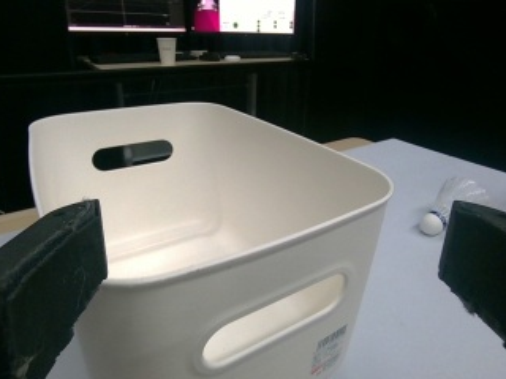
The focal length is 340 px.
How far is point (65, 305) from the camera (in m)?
0.069
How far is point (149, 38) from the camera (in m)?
1.517
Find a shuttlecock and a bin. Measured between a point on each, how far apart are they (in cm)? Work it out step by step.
Shuttlecock: at (459, 188), depth ~ 42.3 cm
Bin: at (242, 209), depth ~ 36.0 cm
Offset across the image ~ 27.0 cm
Depth offset = 42.3 - 36.0 = 6.3 cm
Total distance = sqrt(offset across the image**2 + depth offset**2) = sqrt(27.0**2 + 6.3**2) = 27.7 cm
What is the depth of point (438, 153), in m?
0.688
